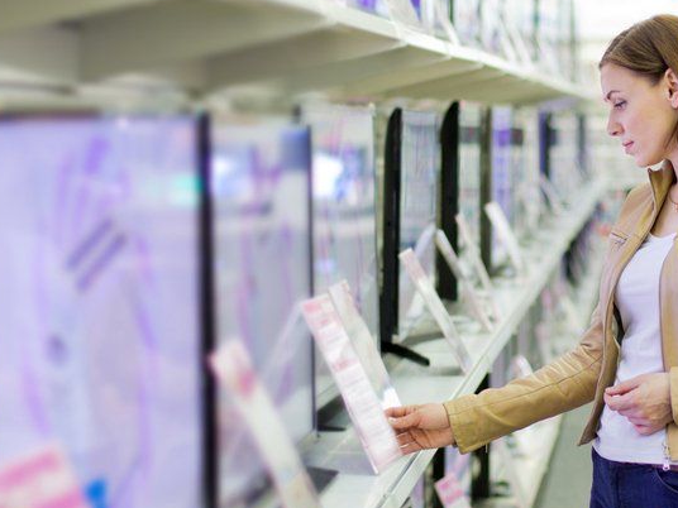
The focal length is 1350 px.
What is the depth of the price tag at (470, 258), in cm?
366.4
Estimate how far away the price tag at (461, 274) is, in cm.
329.3
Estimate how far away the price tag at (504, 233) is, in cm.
411.3
